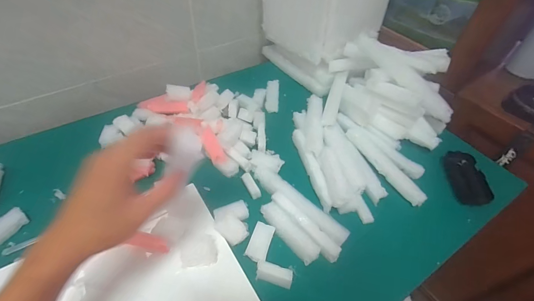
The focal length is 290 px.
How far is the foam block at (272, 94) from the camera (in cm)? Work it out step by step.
Edge pixels: (272, 80), (271, 113)
Physical span ≈ 7.6 cm
Span in pixels = √((272 - 271)² + (113 - 80)²) = 33 px
Distance from the camera = focal length × physical span / span in pixels = 290 × 7.6 / 33 = 66.8 cm
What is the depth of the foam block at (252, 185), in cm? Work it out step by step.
Edge pixels: (244, 173), (258, 198)
Physical span ≈ 4.9 cm
Span in pixels = √((258 - 244)² + (198 - 173)²) = 29 px
Distance from the camera = focal length × physical span / span in pixels = 290 × 4.9 / 29 = 49.0 cm
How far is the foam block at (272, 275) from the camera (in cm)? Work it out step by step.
Edge pixels: (257, 268), (292, 280)
Physical span ≈ 5.1 cm
Span in pixels = √((292 - 257)² + (280 - 268)²) = 37 px
Distance from the camera = focal length × physical span / span in pixels = 290 × 5.1 / 37 = 40.0 cm
